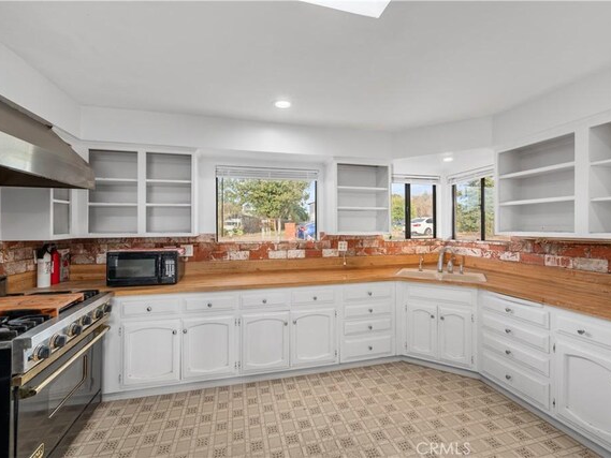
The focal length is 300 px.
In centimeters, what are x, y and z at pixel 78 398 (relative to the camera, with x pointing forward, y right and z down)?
(189, -146, 110)

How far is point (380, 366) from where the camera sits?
9.77 ft

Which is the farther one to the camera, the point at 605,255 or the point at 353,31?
the point at 605,255

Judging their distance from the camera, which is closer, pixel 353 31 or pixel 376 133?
pixel 353 31

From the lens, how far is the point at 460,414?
2224mm

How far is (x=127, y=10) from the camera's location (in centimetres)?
143

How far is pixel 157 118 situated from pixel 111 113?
374 millimetres

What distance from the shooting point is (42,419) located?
1.51m

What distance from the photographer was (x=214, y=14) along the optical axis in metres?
1.47

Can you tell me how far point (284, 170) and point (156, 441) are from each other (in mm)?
2647

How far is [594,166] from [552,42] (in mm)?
1033

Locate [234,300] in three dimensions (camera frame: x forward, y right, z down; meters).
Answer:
(2.59, -0.62, 0.63)

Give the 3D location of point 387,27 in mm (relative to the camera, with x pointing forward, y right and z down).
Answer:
(1582, 427, -1061)

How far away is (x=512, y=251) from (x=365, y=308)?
1649mm

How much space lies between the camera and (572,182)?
2.59m

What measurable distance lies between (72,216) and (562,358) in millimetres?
3858

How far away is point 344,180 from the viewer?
11.6 feet

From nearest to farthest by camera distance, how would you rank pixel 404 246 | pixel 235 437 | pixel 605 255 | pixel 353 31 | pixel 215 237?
1. pixel 353 31
2. pixel 235 437
3. pixel 605 255
4. pixel 215 237
5. pixel 404 246

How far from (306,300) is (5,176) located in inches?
94.7

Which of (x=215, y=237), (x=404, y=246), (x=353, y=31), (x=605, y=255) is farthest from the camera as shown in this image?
(x=404, y=246)

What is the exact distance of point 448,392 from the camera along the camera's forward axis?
252cm

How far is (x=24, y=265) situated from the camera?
2335 mm

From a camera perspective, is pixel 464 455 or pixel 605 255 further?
pixel 605 255
